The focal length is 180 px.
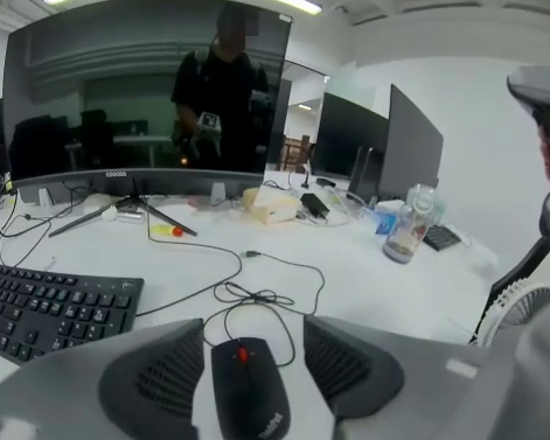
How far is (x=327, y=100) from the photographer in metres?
0.70

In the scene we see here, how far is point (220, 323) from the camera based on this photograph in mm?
168

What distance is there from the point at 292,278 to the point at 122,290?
0.756ft

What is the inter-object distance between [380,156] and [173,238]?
775mm

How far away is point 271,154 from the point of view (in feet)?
2.39

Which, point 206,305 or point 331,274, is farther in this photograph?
point 331,274

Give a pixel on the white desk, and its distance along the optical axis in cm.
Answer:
(227, 230), 35.9 cm

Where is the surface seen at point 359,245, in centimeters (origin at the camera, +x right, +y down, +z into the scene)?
(20.7, 6.0, 41.5)

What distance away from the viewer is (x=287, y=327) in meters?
0.18

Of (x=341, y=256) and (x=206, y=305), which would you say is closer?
(x=206, y=305)

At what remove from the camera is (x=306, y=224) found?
1.533ft

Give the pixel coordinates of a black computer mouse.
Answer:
[249,392]

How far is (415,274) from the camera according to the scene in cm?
33.9

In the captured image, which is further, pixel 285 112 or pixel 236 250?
pixel 285 112

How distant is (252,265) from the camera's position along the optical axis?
0.27 m

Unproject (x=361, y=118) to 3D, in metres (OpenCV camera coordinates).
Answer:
(0.428, -0.498, 0.777)

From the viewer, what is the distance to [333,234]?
0.45 meters

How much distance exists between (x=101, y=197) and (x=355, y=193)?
0.86 meters

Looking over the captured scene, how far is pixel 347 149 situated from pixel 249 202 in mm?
631
